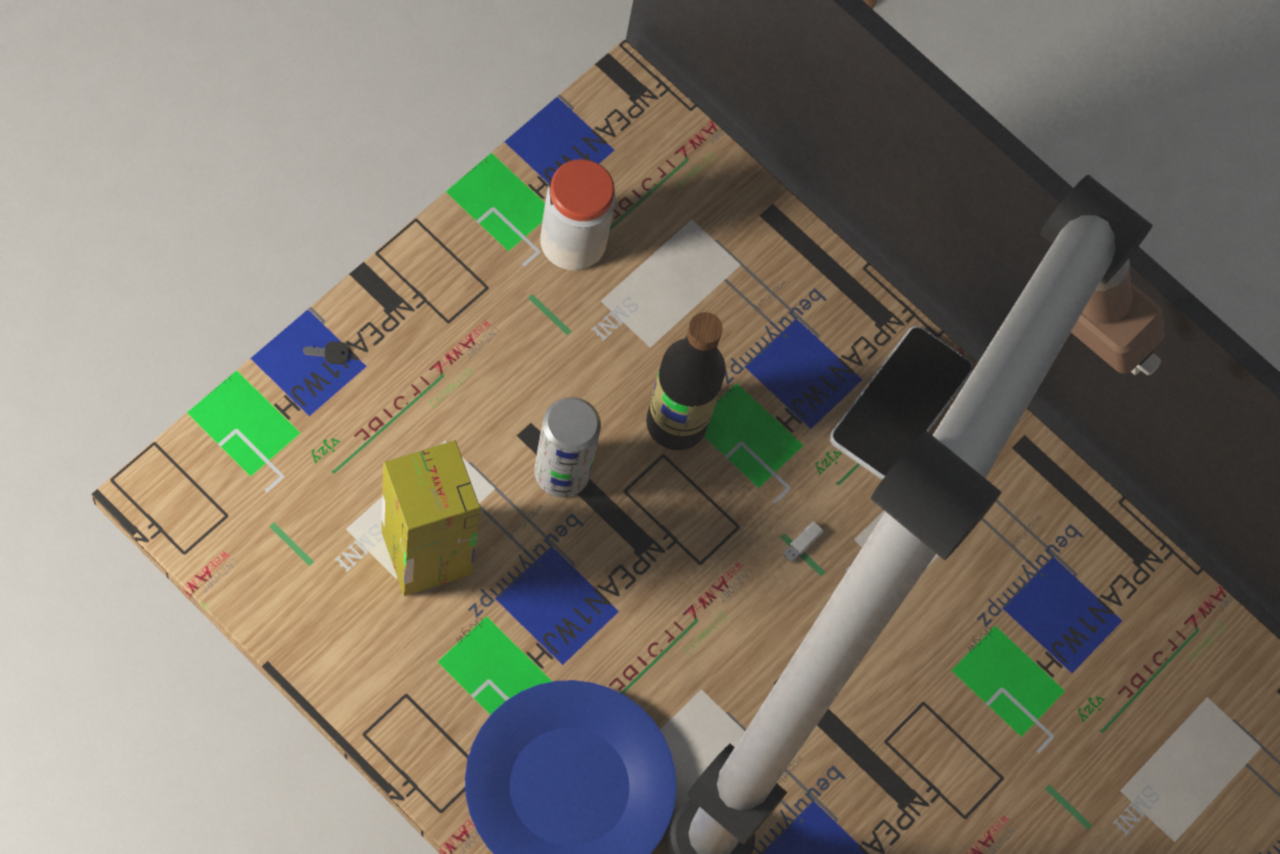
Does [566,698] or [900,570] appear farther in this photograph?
[566,698]

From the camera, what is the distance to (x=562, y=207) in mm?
2527

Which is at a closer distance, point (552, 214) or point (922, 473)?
point (922, 473)

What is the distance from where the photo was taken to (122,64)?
11.664 ft

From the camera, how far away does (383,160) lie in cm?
354.3

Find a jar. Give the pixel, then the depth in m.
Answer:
(577, 214), 2.526 m

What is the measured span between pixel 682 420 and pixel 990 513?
0.323 metres

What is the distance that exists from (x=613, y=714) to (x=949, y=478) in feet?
2.610

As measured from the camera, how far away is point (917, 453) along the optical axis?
5.731 ft

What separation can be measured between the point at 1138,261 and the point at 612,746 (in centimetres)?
64.8

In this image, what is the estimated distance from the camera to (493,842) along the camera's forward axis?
241.2cm

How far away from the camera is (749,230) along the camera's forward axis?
2676 mm

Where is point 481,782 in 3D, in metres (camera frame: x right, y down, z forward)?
(-0.144, 0.323, 2.433)

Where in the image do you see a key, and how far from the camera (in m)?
(330,352), 2.581 m

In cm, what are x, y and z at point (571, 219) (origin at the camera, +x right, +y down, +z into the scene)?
(-6.5, -19.6, 253.7)

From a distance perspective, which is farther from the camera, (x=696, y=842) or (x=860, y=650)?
(x=696, y=842)

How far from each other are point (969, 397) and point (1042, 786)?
77.2 centimetres

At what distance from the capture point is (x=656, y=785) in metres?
2.449

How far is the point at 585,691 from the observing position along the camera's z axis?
8.107 feet
